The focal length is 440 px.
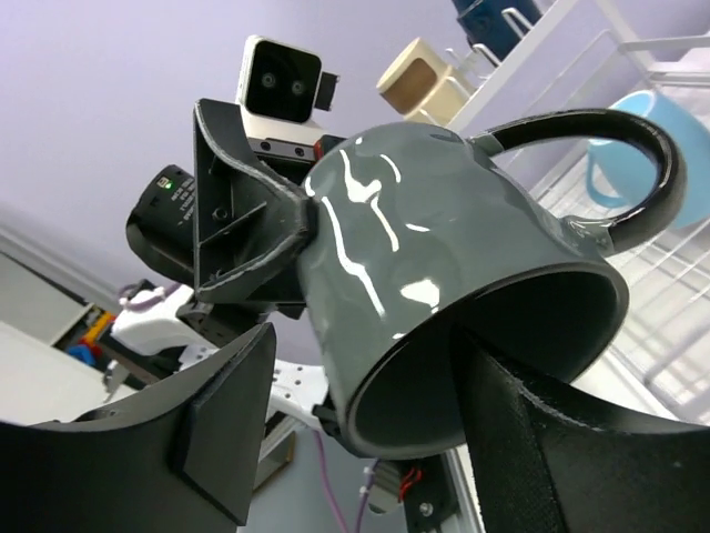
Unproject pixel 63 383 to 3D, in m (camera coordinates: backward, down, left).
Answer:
(-2.945, 0.752, 2.050)

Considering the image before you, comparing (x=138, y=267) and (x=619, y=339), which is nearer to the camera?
(x=619, y=339)

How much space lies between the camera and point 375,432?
134mm

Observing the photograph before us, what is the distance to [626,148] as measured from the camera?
34.0 centimetres

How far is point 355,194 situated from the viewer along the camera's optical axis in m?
0.127

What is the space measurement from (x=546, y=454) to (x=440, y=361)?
8.0 centimetres

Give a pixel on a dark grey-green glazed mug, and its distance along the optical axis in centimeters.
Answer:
(444, 255), 10.2 centimeters

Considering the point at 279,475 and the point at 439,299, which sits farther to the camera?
the point at 279,475

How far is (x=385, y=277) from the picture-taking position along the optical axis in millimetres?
108

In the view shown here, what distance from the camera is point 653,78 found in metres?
0.526

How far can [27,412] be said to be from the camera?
2720 millimetres

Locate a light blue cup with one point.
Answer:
(686, 139)

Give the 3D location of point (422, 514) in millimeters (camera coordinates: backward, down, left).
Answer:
(-472, 263, -63)

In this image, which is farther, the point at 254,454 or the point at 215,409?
the point at 254,454

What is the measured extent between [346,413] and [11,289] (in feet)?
13.567

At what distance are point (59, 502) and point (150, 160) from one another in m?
0.703

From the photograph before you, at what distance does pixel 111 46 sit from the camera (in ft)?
1.938

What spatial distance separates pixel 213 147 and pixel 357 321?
0.123m

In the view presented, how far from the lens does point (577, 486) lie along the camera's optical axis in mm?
65
